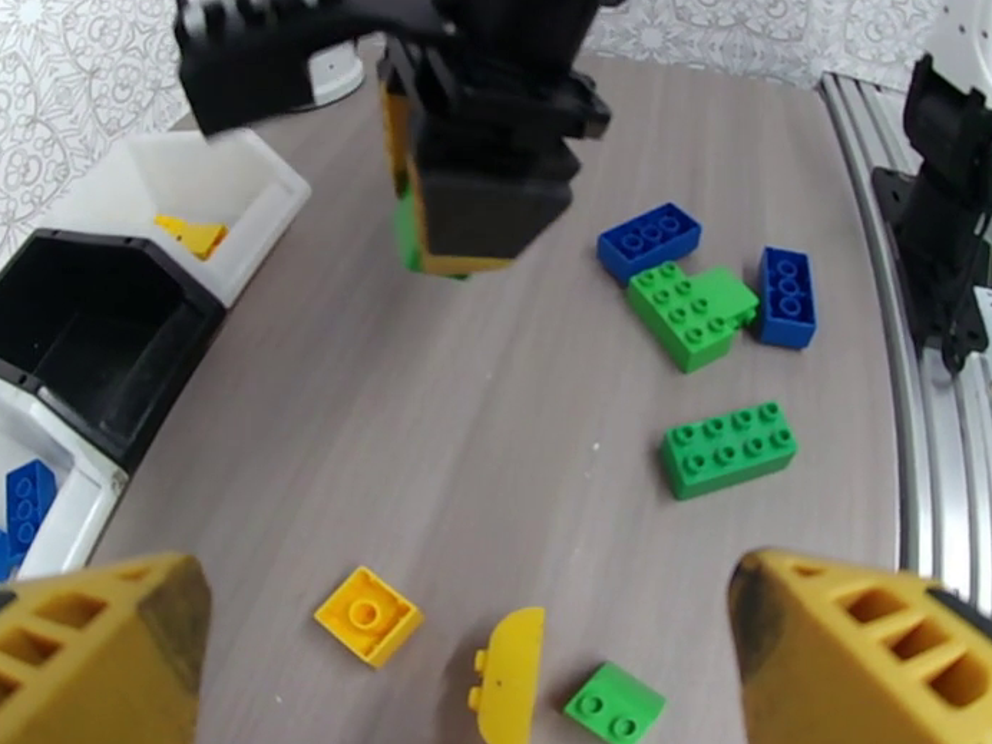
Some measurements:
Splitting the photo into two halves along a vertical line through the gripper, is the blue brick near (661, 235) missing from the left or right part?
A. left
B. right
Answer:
A
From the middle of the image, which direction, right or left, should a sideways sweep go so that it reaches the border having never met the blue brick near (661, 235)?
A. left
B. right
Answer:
A
